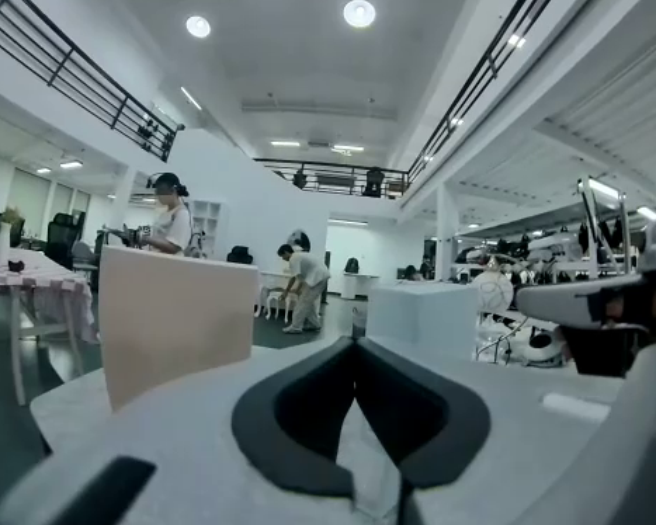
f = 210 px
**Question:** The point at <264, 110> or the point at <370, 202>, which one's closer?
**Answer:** the point at <370, 202>

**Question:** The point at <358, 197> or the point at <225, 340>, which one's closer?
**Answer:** the point at <225, 340>

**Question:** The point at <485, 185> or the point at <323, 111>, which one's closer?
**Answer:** the point at <485, 185>

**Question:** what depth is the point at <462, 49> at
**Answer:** roughly 2.19 m

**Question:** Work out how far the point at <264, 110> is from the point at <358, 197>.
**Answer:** roughly 4.61 m

